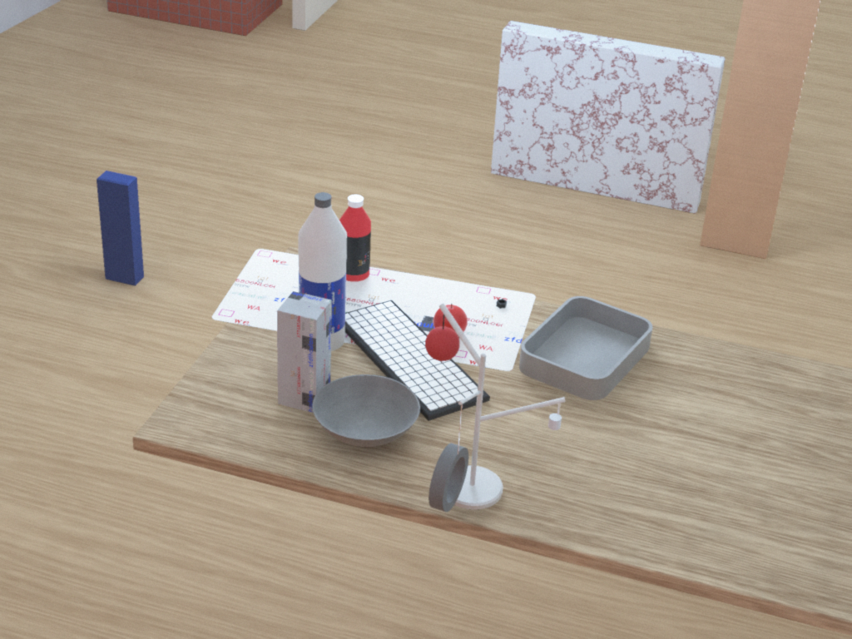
viewer distance to the box at (303, 349) (feet) = 8.2
nearest to cam (the spot at pixel (254, 557)|the keyboard at (410, 359)) = keyboard at (410, 359)
camera range to the ball at (442, 344) (feet) = 7.6
